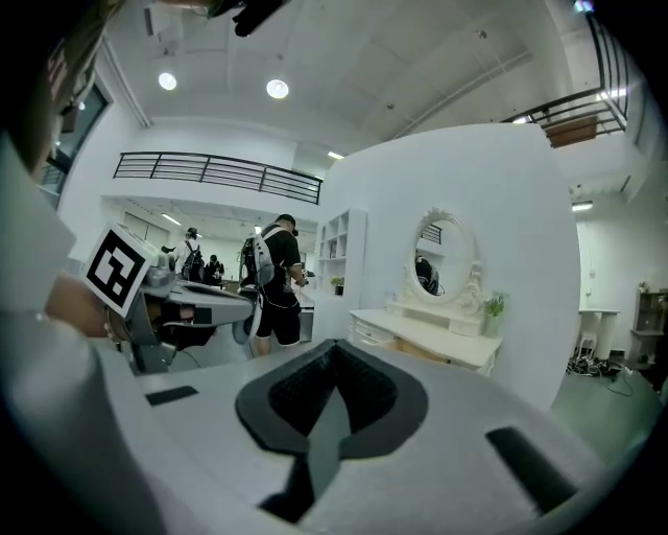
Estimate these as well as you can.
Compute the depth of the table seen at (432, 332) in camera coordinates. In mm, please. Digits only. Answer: 761
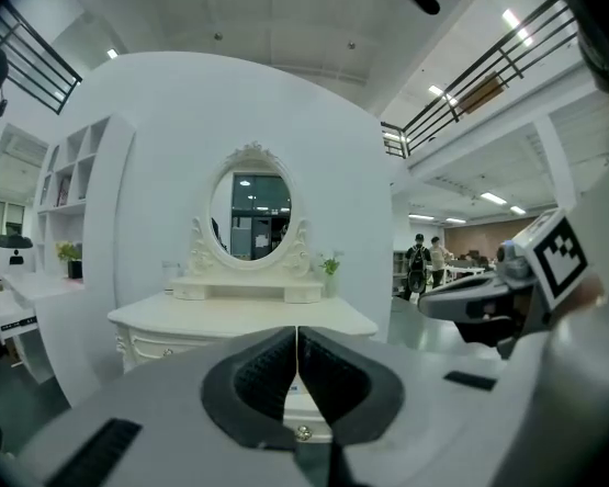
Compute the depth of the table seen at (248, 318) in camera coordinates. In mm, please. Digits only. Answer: 543
